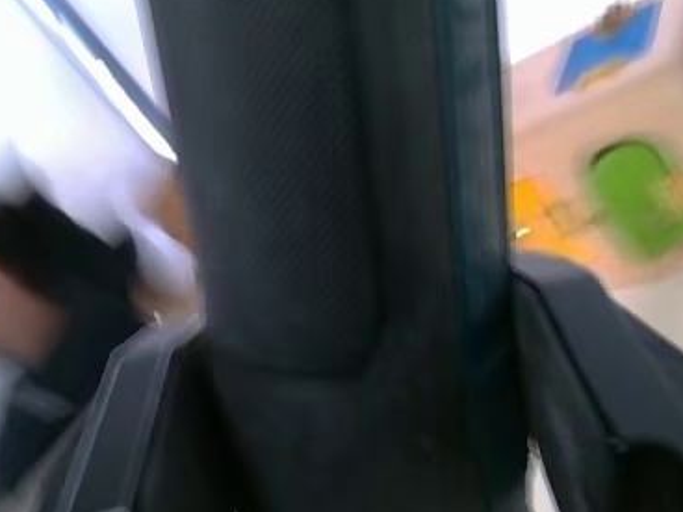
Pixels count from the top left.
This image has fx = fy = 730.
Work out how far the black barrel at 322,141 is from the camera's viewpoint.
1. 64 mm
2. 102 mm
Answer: 1
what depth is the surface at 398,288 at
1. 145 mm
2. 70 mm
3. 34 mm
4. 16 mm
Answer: 2
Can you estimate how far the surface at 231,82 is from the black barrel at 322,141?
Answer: 10 mm.
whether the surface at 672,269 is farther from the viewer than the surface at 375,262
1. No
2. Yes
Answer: 2
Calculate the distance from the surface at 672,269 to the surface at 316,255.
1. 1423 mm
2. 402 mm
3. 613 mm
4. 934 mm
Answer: 2
